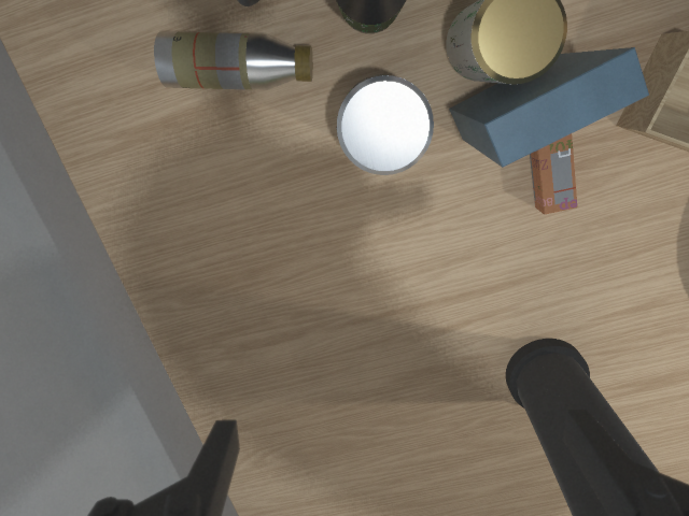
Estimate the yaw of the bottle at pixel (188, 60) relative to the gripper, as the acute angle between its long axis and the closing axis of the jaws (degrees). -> 2
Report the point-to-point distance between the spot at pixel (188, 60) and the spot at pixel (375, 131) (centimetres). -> 17.6
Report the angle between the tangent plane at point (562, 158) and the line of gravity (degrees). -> 90
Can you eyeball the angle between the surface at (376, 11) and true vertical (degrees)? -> 25
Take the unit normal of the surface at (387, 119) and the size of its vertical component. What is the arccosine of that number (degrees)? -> 0
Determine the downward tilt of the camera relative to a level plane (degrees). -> 69
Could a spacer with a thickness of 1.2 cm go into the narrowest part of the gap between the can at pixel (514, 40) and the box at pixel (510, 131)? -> No.
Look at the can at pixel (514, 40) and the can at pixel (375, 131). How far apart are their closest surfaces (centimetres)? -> 4.1
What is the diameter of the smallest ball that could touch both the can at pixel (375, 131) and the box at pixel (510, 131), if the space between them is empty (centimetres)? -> 2.8
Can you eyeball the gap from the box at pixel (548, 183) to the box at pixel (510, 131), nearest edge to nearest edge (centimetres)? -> 1.3
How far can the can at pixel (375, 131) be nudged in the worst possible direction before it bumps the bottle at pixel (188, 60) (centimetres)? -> 3.3
